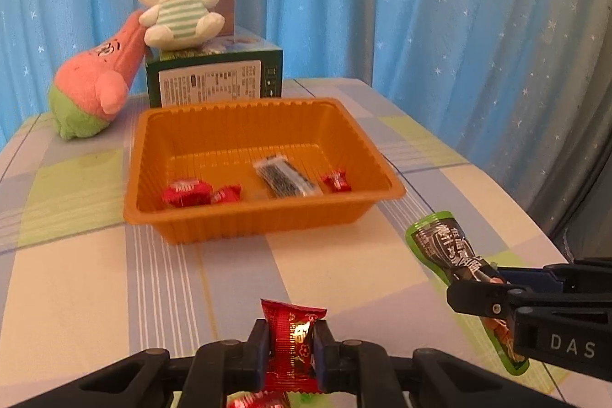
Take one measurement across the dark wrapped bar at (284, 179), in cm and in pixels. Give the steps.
Actual size ≈ 4.1 cm
Edges: (272, 193), (295, 168)
Size in the image = √((295 - 272)² + (193 - 168)²) = 34 px
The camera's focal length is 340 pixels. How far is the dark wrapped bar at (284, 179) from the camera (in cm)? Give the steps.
Depth = focal length × actual size / size in the image = 340 × 4.1 / 34 = 41.0 cm
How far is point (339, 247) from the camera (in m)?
0.355
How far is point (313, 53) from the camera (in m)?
0.778
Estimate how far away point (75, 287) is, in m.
0.285
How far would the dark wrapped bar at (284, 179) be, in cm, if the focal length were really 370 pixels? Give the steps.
Depth = focal length × actual size / size in the image = 370 × 4.1 / 34 = 44.6 cm
